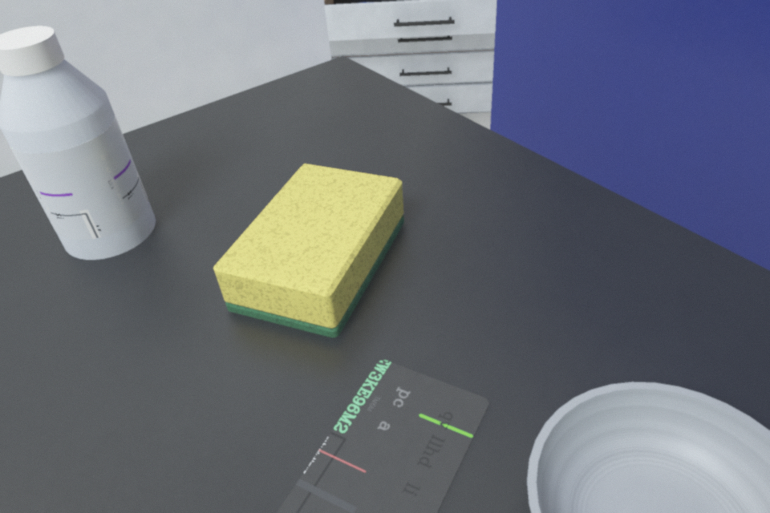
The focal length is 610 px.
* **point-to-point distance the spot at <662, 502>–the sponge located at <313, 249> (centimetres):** 18.2
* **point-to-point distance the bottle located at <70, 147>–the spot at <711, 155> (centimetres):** 50.1
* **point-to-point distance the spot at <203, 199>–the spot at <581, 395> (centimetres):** 26.8
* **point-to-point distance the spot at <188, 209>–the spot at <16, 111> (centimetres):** 11.2
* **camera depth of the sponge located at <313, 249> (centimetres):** 29.8
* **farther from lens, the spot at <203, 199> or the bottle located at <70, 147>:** spot at <203, 199>
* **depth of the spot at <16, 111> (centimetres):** 29.8
